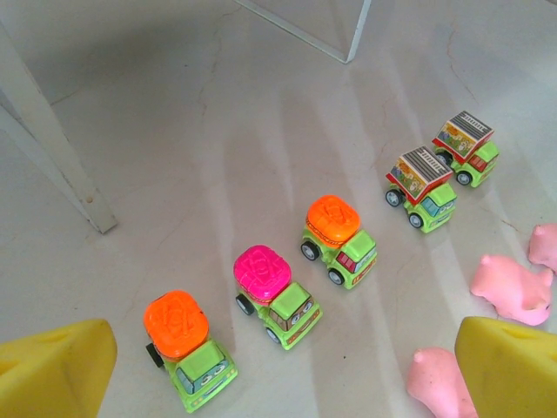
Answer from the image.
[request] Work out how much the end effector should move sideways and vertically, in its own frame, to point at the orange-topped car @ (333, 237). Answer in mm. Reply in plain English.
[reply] In the end effector's frame, pointing the fingers straight at the orange-topped car @ (333, 237) calls for a shift of 29 mm right and 27 mm down.
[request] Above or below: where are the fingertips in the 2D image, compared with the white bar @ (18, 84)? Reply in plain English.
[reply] The fingertips appear below the white bar @ (18, 84) in the 2D image.
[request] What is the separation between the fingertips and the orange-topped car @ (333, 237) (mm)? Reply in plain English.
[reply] From the end effector fingertips to the orange-topped car @ (333, 237) it is 107 mm.
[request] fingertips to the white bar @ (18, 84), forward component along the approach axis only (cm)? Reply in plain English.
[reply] Counting only the direction the gripper points, the white bar @ (18, 84) is ahead of the jaw tips by 6.7 cm.
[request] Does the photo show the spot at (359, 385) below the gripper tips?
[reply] Yes.
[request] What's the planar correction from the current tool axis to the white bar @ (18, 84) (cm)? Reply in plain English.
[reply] Aligning the claw with the white bar @ (18, 84) in the gripper frame takes 10.2 cm left and 5.8 cm up.
